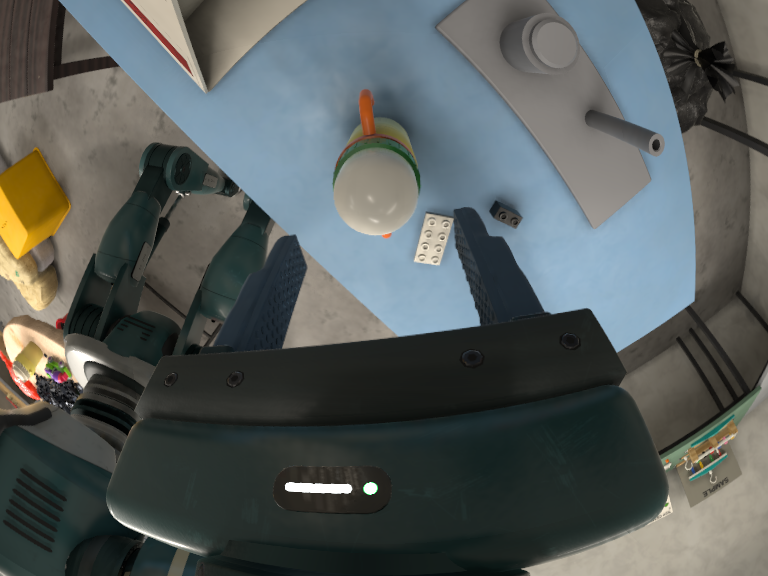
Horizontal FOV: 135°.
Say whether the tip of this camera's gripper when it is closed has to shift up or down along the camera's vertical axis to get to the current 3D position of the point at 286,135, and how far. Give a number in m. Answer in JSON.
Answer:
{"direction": "up", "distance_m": 0.132}

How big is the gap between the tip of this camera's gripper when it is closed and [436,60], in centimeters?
22.2

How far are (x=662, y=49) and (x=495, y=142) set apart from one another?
579mm

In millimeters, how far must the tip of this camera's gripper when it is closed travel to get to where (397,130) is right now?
142

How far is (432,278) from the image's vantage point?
15.99 inches

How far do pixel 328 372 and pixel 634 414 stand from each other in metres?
0.058

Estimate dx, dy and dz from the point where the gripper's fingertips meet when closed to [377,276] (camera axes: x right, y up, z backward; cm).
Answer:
(-0.4, -0.9, -25.4)

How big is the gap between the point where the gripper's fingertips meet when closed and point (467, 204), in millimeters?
227

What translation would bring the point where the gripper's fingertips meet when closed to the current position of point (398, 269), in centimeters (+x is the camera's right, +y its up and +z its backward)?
(2.1, 0.0, -24.7)

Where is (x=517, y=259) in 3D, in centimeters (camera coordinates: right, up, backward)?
(16.9, 3.6, -38.7)

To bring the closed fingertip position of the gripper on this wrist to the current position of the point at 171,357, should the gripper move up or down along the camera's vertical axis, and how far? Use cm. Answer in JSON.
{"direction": "down", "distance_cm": 4.2}

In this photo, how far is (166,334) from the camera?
48.3 cm

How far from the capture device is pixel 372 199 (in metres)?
0.173

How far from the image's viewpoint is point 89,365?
366 millimetres

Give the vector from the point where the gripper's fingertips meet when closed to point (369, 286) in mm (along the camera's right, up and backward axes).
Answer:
(-15, -21, -263)

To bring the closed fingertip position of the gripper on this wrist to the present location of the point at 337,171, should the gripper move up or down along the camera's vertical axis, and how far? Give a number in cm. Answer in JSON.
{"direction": "up", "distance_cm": 5.2}

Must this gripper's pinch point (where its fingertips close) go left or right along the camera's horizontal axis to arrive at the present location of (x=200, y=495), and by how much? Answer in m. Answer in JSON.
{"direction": "left", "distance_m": 0.028}

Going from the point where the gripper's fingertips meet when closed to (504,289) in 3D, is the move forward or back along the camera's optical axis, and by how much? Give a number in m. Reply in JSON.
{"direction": "back", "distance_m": 0.060}

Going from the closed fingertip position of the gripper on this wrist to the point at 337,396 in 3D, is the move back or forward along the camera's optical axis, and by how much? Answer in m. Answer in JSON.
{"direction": "back", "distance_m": 0.093}

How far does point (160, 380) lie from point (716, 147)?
76.39 inches
